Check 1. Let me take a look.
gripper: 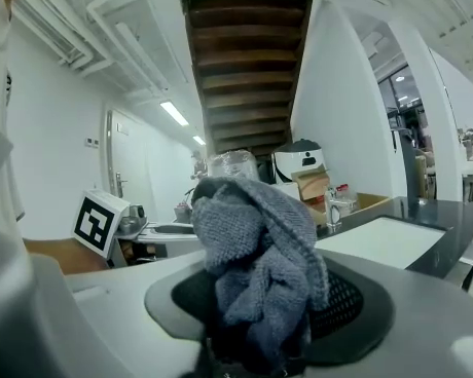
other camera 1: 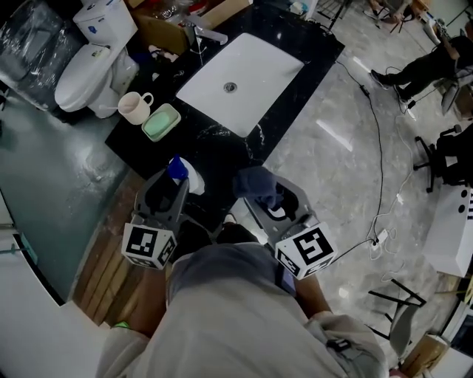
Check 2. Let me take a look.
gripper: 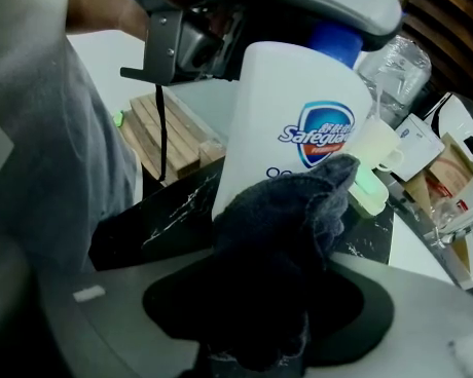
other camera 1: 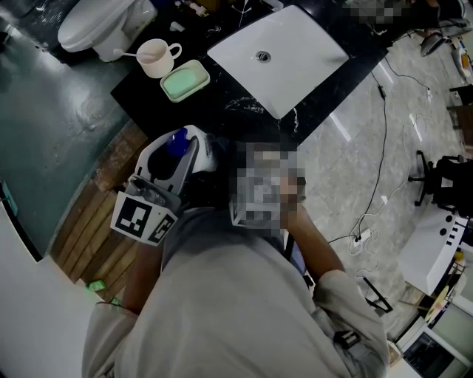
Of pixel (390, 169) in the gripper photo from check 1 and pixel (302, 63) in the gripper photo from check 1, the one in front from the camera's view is pixel (390, 169) in the gripper photo from check 1.
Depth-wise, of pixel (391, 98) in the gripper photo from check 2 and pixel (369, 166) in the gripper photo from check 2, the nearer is pixel (369, 166) in the gripper photo from check 2.
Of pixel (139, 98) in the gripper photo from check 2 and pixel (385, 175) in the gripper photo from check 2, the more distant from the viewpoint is pixel (139, 98) in the gripper photo from check 2.
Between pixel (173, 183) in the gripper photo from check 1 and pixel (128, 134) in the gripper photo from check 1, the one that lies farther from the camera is pixel (173, 183) in the gripper photo from check 1.
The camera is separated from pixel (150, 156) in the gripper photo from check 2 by 1.1 m.
